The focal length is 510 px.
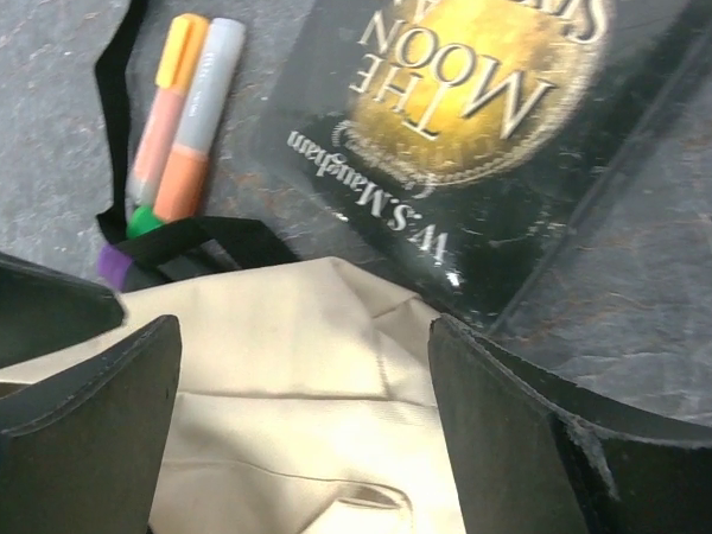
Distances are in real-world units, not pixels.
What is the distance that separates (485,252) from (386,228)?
41mm

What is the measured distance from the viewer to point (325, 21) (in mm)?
230

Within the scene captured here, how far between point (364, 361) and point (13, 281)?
120 mm

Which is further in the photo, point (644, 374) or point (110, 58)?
point (110, 58)

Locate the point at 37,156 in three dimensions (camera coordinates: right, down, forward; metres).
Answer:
(-0.264, -0.092, 0.401)

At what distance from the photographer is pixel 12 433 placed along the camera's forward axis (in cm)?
6.3

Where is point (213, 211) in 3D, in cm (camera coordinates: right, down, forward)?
(-8.4, -3.2, 29.2)

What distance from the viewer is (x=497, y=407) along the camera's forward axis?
0.323ft

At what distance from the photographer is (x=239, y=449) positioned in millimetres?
216

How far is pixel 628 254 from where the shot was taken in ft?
0.608

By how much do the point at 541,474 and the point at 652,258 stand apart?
128 millimetres

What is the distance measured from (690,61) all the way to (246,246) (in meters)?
0.192

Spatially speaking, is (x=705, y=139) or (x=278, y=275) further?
(x=278, y=275)

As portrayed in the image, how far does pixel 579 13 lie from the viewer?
0.579ft

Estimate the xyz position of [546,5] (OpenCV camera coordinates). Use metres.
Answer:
(0.065, -0.090, 0.182)

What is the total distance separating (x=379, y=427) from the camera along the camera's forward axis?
179 mm

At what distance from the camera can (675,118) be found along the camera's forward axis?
17.9 centimetres

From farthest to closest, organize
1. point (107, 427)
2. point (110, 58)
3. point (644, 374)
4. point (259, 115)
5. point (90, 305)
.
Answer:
point (110, 58), point (259, 115), point (644, 374), point (90, 305), point (107, 427)

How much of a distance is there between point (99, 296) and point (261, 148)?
0.122 m

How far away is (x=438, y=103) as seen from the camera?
201 mm

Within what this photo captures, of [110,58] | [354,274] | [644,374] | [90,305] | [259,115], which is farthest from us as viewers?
[110,58]

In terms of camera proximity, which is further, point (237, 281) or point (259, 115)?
point (259, 115)

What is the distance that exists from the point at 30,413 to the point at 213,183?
23.1 centimetres
